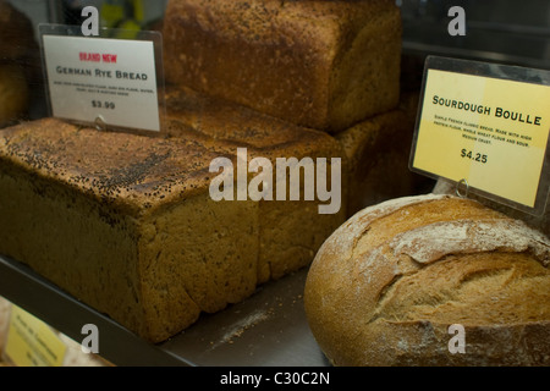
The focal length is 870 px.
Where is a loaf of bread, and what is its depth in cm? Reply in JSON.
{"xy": [271, 144], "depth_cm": 74.6}
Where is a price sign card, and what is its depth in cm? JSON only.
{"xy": [103, 80], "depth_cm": 74.9}
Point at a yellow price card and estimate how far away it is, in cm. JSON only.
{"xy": [32, 341], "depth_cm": 95.4}
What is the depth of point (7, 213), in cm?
77.8
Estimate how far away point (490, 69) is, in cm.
64.4
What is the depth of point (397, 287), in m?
0.59
